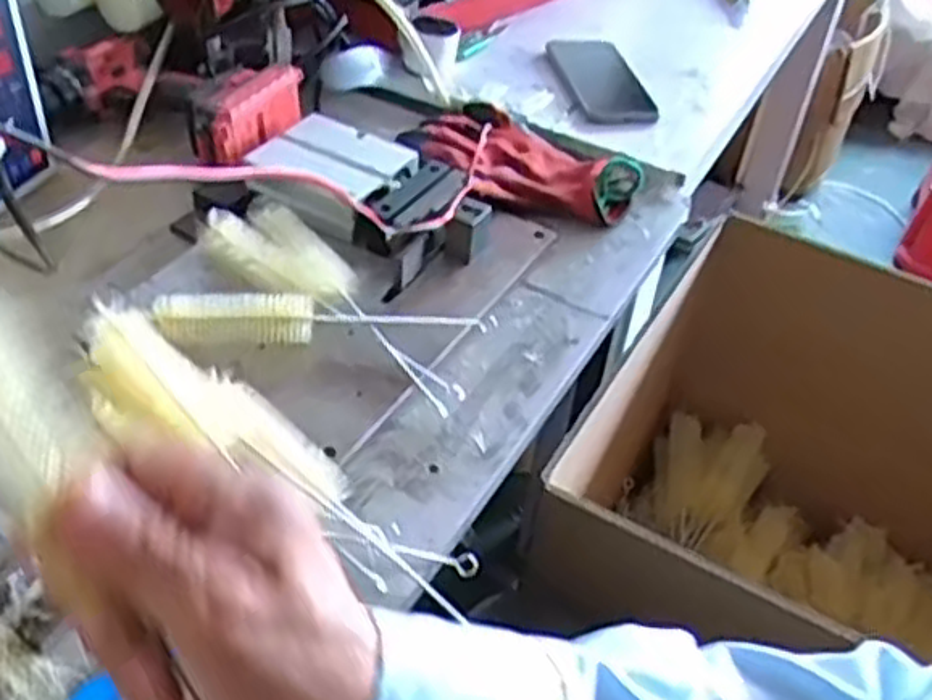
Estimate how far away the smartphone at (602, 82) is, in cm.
98.9
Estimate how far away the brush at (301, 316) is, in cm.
68.3
